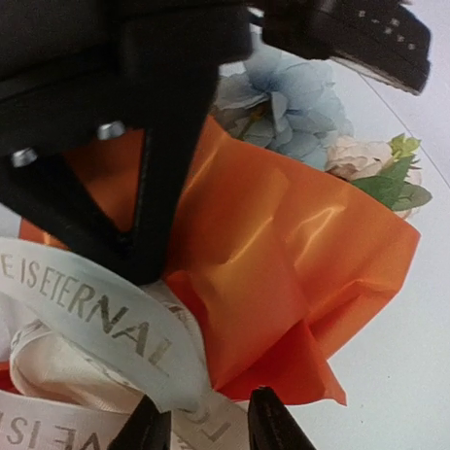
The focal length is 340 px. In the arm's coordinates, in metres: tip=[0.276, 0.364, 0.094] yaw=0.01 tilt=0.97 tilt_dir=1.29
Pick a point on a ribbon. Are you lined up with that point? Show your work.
Ribbon: pixel (70, 302)
Going straight down, the gripper lands at: (213, 401)
Offset right in the picture ≈ -0.045 m
Offset up in the picture ≈ 0.026 m
Picture right, in the arm's axes = (cos(yaw), sin(yaw)) = (cos(0.01), sin(0.01)) = (1.000, 0.010)
Picture up, in the arm's axes = (-sin(yaw), cos(yaw)) = (-0.010, 1.000)
Move = offset right × picture right + offset up × picture up = -0.045 × (1.000, 0.010) + 0.026 × (-0.010, 1.000) = (-0.045, 0.026) m
Goal = tip + move = (0.276, 0.364) + (-0.045, 0.026) = (0.231, 0.390) m
Length of the move = √((-0.045)² + 0.026²) = 0.052 m
Lined up (within 0.02 m)? 0.052 ≥ 0.02, so no
